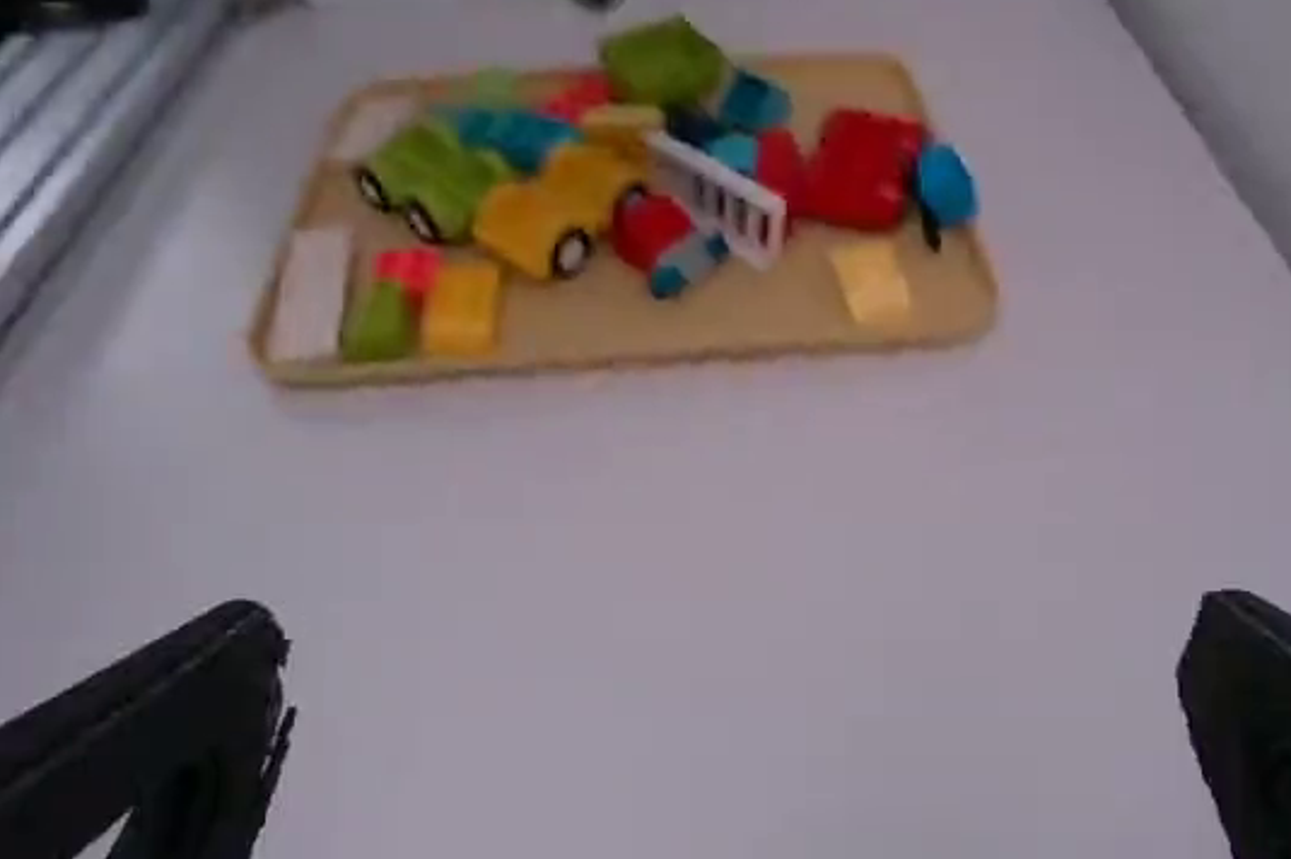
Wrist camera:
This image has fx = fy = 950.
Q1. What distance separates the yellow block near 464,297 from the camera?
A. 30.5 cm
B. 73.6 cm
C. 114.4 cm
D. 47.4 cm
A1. D

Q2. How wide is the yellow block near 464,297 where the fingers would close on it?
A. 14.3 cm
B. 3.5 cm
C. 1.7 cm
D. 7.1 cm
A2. B

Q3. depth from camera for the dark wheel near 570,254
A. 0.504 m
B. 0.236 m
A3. A

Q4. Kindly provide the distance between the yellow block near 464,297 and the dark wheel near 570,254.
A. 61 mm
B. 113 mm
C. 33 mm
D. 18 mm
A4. A

